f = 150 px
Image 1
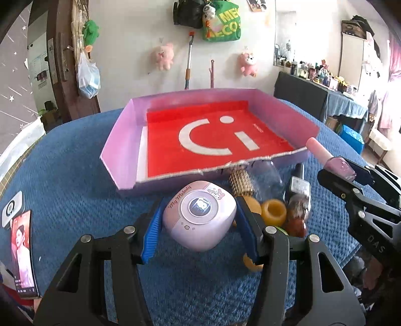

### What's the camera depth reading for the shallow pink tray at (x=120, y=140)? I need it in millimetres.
I'd estimate 212 mm.

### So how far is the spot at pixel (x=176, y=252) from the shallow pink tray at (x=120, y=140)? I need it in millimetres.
174 mm

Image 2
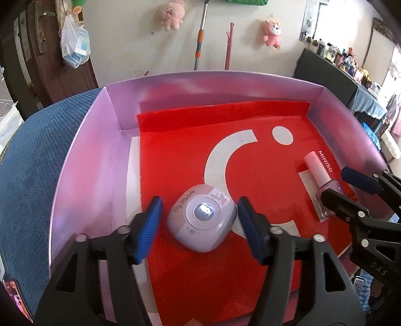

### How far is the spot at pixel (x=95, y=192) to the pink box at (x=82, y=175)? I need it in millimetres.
22 mm

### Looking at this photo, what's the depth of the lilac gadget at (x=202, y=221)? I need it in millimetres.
About 99 mm.

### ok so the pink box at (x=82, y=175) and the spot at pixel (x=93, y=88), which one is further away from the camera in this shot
The spot at pixel (x=93, y=88), by depth.

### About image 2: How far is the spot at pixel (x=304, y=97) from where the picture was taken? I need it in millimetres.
Maybe 184 mm.

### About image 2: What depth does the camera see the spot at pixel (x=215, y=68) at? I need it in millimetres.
Maybe 1093 mm.

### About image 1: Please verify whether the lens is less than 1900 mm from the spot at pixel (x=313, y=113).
Yes

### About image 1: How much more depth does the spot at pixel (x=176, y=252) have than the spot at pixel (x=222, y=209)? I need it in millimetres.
Looks like 34 mm.

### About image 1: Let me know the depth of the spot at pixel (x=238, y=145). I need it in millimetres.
Its depth is about 273 mm.

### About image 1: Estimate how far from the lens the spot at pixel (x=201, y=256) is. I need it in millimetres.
The spot at pixel (x=201, y=256) sits about 130 mm away.

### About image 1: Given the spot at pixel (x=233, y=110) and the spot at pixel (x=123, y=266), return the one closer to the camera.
The spot at pixel (x=123, y=266) is nearer the lens.

